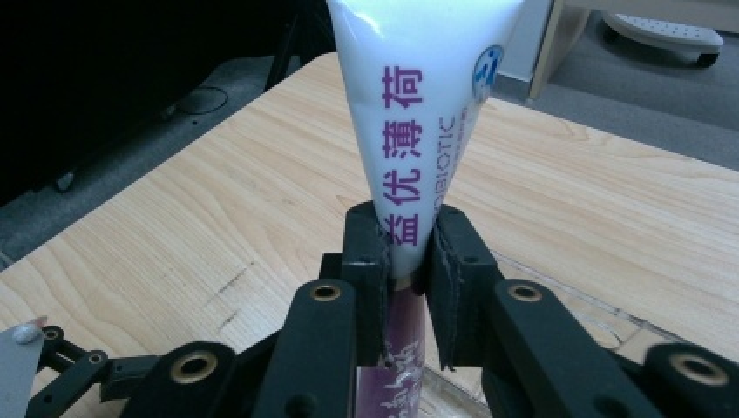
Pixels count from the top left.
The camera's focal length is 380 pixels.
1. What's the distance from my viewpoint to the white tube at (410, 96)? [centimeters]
It's 7.1 centimeters away.
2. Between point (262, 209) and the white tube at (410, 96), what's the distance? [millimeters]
About 240 millimeters.
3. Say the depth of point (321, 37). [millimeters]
It's about 1316 millimeters away.
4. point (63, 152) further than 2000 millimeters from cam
No.
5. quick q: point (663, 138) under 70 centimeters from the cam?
No.
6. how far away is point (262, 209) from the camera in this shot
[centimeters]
Roughly 29.2 centimeters.
